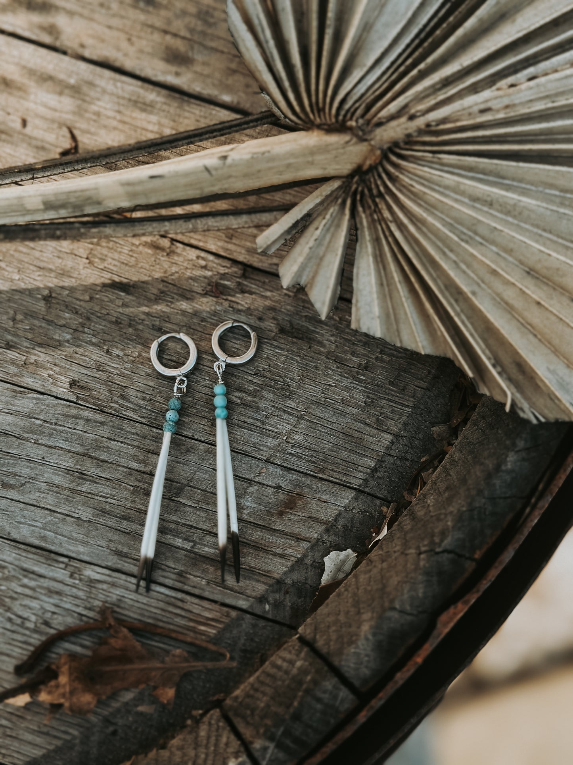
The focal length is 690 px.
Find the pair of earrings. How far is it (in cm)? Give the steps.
Pixel: (222, 448)
Edge pixels: (146, 590), (220, 324)
Apparent size = √((220 − 146)² + (590 − 324)²) = 276 px
True size ≈ 7.9 cm
Depth = focal length × true size / apparent size = 690 × 7.9 / 276 = 19.8 cm
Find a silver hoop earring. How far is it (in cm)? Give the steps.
Pixel: (225, 446)
Edge pixels: (222, 581), (227, 322)
Apparent size = √((227 − 222)² + (581 − 322)²) = 259 px
True size ≈ 7.5 cm
Depth = focal length × true size / apparent size = 690 × 7.5 / 259 = 20.0 cm
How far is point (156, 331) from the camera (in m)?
0.21
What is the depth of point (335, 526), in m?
0.20
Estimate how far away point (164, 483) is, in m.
0.20
